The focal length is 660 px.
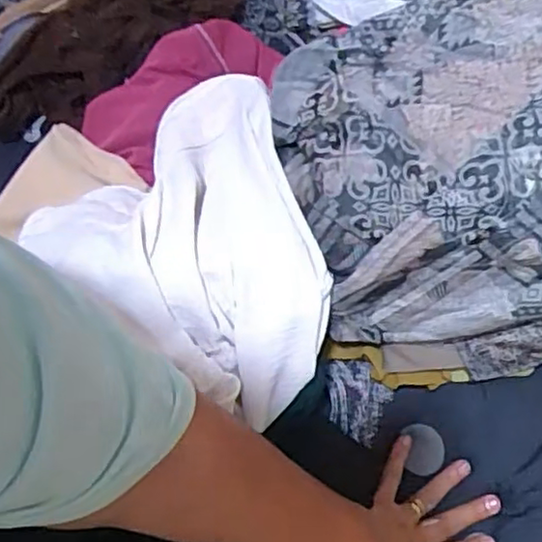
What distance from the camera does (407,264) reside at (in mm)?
445

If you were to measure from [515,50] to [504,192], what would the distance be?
91 millimetres

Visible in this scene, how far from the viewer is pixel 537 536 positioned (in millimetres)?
539

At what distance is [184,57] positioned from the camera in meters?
0.643

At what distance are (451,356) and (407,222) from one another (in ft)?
0.501

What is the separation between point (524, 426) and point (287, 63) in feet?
1.205

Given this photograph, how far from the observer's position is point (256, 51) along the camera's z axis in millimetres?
664

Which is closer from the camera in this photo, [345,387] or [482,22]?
[482,22]

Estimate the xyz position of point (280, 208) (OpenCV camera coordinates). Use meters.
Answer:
(0.007, -0.045, 0.472)

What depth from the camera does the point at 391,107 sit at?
0.424m

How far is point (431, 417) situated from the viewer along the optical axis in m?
0.586

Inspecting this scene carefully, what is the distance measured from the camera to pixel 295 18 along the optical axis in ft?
1.736

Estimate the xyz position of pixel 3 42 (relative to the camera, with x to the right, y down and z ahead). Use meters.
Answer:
(-0.273, -0.233, 0.700)

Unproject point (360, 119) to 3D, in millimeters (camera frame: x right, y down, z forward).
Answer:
(58, -98, 424)

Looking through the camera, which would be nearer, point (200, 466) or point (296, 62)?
point (200, 466)

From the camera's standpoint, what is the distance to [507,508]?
554mm

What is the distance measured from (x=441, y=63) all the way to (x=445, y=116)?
3.9cm

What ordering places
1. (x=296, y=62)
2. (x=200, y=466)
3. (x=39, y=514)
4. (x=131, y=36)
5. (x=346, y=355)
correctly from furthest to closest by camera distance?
1. (x=131, y=36)
2. (x=346, y=355)
3. (x=296, y=62)
4. (x=200, y=466)
5. (x=39, y=514)

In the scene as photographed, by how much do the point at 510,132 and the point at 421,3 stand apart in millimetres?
108

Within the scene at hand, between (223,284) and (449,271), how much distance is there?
156 mm

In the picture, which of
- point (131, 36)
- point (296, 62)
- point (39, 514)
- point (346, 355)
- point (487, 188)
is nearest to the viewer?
point (39, 514)

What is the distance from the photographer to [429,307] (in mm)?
475

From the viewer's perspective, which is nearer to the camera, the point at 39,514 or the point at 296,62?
the point at 39,514
